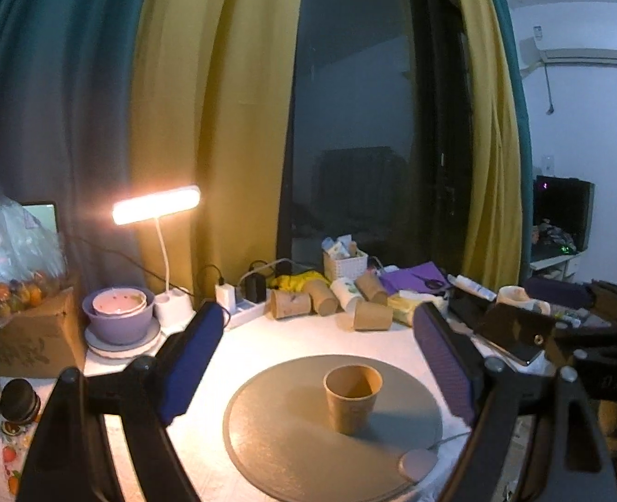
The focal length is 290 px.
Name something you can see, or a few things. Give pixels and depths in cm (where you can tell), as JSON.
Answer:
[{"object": "cardboard box", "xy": [17, 339]}, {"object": "brown paper cup", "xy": [352, 398]}, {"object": "phone", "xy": [513, 329]}, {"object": "round grey mat", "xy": [271, 454], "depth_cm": 29.2}]

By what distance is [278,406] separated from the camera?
1.260 feet

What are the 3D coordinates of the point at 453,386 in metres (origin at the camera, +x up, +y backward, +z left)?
(-0.045, -0.076, -0.046)

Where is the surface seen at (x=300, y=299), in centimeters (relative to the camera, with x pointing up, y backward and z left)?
(-11.4, -66.4, 1.9)

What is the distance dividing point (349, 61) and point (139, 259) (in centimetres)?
103.4

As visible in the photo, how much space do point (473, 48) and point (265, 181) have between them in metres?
1.254

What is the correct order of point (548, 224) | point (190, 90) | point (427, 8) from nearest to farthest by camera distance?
point (190, 90)
point (427, 8)
point (548, 224)

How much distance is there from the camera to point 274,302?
67.0 centimetres

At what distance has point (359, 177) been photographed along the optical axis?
1.077 meters

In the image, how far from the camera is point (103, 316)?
1.390ft

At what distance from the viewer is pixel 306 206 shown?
95.7 cm

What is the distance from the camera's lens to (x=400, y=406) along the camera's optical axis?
381 mm

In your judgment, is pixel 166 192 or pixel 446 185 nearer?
pixel 166 192

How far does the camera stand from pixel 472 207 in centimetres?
112.6

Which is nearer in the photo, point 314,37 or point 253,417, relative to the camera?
point 253,417

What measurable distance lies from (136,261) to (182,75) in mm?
435

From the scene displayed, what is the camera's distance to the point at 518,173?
1.009 metres

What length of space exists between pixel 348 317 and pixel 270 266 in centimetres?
22.6
